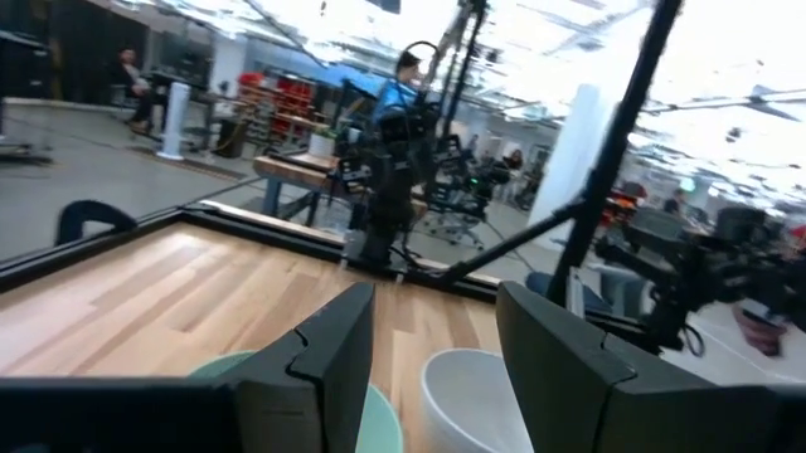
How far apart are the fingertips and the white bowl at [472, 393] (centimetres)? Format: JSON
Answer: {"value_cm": 32.9}
